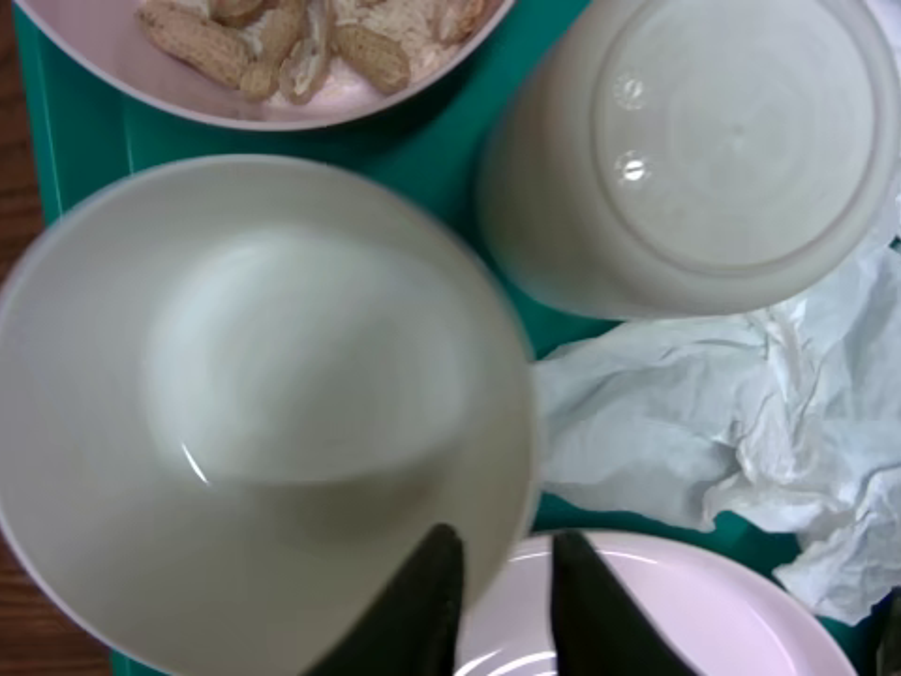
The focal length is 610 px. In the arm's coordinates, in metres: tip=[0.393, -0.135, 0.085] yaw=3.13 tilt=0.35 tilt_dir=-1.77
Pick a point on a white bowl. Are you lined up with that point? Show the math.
White bowl: pixel (254, 385)
Where the gripper would land: (489, 452)
Gap right in the picture ≈ -0.066 m
Gap up in the picture ≈ 0.011 m
Picture right, in the arm's axes = (cos(yaw), sin(yaw)) = (cos(3.13), sin(3.13)) = (-1.000, 0.012)
Picture up, in the arm's axes = (-sin(yaw), cos(yaw)) = (-0.012, -1.000)
Move = gap right × picture right + gap up × picture up = -0.066 × (-1.000, 0.012) + 0.011 × (-0.012, -1.000) = (0.066, -0.012) m
New position = tip + move = (0.393, -0.135) + (0.066, -0.012) = (0.459, -0.147) m
Distance to move = √(0.066² + (-0.012)²) = 0.067 m
Lined up (within 0.02 m)? 0.067 ≥ 0.02, so no
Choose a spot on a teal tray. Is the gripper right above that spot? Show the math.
Teal tray: pixel (104, 138)
Where the gripper would land: (489, 452)
Gap right in the picture ≈ -0.103 m
Gap up in the picture ≈ 0.079 m
Picture right, in the arm's axes = (cos(yaw), sin(yaw)) = (cos(3.13), sin(3.13)) = (-1.000, 0.012)
Picture up, in the arm's axes = (-sin(yaw), cos(yaw)) = (-0.012, -1.000)
Move = gap right × picture right + gap up × picture up = -0.103 × (-1.000, 0.012) + 0.079 × (-0.012, -1.000) = (0.102, -0.080) m
New position = tip + move = (0.393, -0.135) + (0.102, -0.080) = (0.495, -0.215) m
Distance to move = √(0.102² + (-0.080)²) = 0.130 m
Lined up (within 0.02 m)? 0.130 ≥ 0.02, so no
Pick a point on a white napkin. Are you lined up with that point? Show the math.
White napkin: pixel (776, 414)
Where the gripper would land: (489, 452)
Gap right in the picture ≈ 0.079 m
Gap up in the picture ≈ 0.007 m
Picture right, in the arm's axes = (cos(yaw), sin(yaw)) = (cos(3.13), sin(3.13)) = (-1.000, 0.012)
Picture up, in the arm's axes = (-sin(yaw), cos(yaw)) = (-0.012, -1.000)
Move = gap right × picture right + gap up × picture up = 0.079 × (-1.000, 0.012) + 0.007 × (-0.012, -1.000) = (-0.079, -0.006) m
New position = tip + move = (0.393, -0.135) + (-0.079, -0.006) = (0.314, -0.141) m
Distance to move = √((-0.079)² + (-0.006)²) = 0.079 m
Lined up (within 0.02 m)? 0.079 ≥ 0.02, so no
